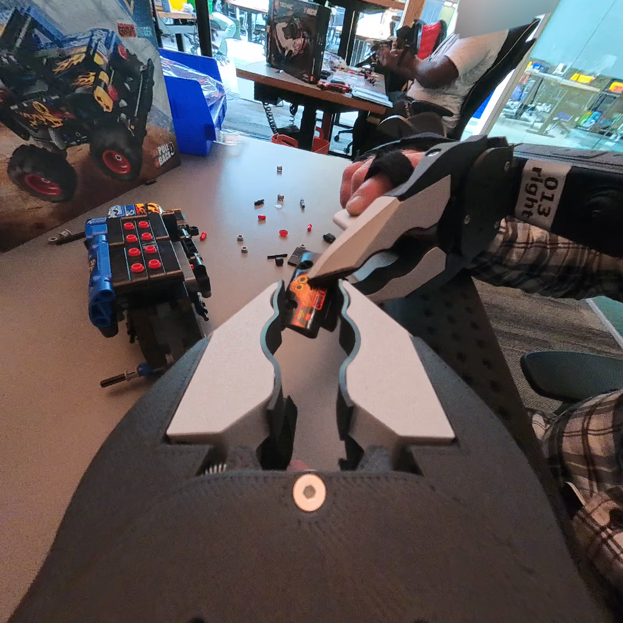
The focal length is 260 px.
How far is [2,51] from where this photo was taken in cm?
20.1

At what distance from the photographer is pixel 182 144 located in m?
0.430

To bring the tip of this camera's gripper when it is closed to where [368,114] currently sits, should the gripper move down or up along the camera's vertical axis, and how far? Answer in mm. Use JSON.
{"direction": "up", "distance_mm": 1023}

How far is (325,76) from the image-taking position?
1.494 metres

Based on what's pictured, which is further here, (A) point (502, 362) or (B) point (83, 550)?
(A) point (502, 362)

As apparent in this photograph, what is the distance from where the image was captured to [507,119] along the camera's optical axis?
320.6 cm

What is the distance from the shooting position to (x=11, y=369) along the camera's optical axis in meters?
0.179

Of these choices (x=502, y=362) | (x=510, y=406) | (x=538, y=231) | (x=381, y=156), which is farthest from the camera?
(x=538, y=231)

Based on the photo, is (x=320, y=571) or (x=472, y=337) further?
(x=472, y=337)

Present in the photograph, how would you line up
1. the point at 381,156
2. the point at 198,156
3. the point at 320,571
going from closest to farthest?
the point at 320,571
the point at 381,156
the point at 198,156

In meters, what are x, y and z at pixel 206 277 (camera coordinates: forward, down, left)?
(0.189, -0.025, 0.076)

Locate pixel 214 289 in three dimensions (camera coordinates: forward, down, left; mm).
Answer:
(257, -21, 95)

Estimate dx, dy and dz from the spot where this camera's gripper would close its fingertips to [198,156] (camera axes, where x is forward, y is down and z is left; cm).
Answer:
(29.5, -25.0, 19.4)

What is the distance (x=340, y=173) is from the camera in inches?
19.63

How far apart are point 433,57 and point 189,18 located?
8.353 ft

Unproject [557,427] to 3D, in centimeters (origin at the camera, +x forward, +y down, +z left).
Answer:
(28.2, 12.5, -26.5)

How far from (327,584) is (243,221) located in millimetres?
353

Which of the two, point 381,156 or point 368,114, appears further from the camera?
point 368,114

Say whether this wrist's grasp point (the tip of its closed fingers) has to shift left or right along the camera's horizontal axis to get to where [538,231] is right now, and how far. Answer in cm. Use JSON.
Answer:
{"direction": "right", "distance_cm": 23.7}

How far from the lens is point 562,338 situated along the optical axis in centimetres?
139.2

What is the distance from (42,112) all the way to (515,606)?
0.401 m

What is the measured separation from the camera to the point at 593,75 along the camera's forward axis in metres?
2.274

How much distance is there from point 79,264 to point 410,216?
0.972 feet

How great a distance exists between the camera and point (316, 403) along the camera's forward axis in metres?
0.198

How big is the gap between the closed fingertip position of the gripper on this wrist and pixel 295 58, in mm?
1724

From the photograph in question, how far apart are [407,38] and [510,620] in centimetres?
217.0
